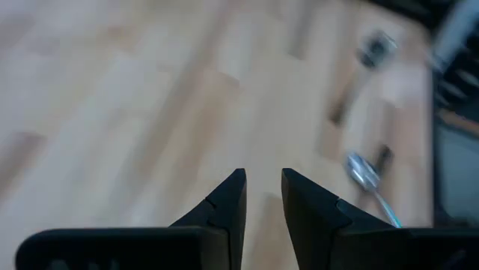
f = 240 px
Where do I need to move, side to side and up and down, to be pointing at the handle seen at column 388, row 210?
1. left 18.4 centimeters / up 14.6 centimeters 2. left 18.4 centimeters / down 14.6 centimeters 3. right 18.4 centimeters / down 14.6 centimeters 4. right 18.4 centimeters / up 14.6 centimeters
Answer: 3
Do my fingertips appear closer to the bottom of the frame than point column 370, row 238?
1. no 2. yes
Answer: 1
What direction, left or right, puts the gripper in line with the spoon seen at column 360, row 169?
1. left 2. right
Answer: 2
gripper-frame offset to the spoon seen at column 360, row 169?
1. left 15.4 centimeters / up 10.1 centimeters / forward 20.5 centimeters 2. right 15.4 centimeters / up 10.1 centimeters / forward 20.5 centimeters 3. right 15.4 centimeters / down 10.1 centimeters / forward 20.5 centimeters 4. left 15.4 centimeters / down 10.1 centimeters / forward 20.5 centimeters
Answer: 3
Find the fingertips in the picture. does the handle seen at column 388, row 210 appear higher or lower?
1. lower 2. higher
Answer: 1
